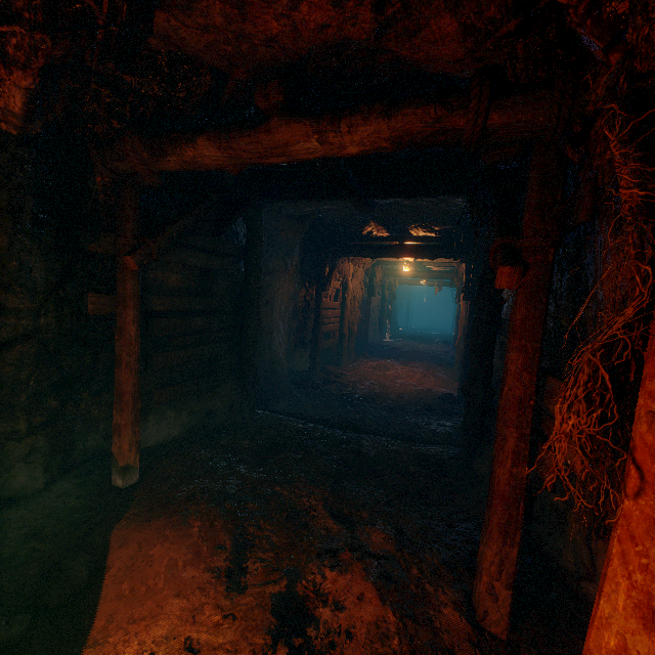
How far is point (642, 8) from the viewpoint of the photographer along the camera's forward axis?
41.6 inches

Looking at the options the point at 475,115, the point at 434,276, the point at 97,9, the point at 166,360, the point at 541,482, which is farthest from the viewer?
the point at 434,276

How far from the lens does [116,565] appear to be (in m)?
2.93

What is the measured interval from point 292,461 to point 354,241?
21.5 ft

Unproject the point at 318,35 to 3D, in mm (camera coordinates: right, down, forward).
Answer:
(-66, -2215, 2482)

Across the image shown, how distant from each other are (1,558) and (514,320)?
4.90m

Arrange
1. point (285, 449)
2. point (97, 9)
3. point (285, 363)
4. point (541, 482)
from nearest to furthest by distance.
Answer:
point (97, 9) → point (541, 482) → point (285, 449) → point (285, 363)

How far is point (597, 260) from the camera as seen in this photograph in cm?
255

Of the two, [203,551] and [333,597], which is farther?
[203,551]

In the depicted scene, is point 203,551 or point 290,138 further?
point 203,551

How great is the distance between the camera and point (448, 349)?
17844mm

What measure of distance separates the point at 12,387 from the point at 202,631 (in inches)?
118

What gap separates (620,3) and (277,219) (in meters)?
6.93

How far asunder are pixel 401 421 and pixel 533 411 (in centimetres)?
468

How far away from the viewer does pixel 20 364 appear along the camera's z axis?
3383 mm

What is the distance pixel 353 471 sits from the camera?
4879 mm

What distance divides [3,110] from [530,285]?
424cm

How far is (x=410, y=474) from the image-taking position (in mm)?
4770

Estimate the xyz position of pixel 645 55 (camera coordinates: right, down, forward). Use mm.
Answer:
(1017, -869, 1048)

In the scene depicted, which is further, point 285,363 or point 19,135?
point 285,363

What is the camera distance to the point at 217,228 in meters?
5.52

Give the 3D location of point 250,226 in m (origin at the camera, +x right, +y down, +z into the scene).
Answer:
(-1.45, -1.89, 6.12)

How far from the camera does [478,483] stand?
4.45 metres
